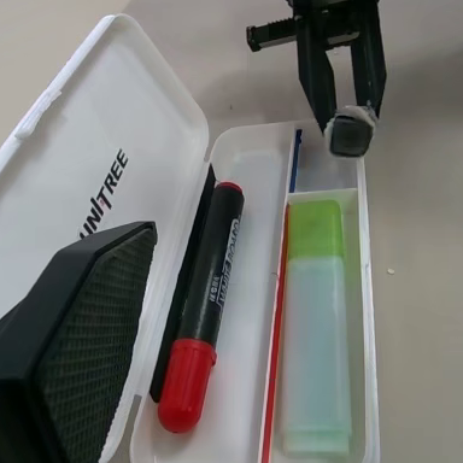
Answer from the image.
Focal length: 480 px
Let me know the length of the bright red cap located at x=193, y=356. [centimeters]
3.5cm.

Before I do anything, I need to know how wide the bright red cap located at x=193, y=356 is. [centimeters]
Approximately 1.7cm.

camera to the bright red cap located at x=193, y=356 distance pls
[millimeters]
The depth is 192mm.

